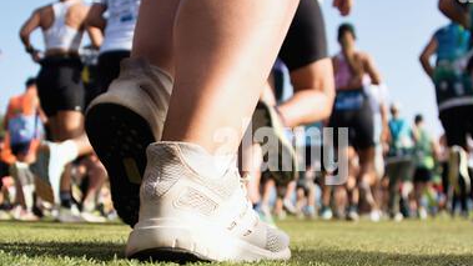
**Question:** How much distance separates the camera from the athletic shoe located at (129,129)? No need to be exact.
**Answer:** 1.6 m.

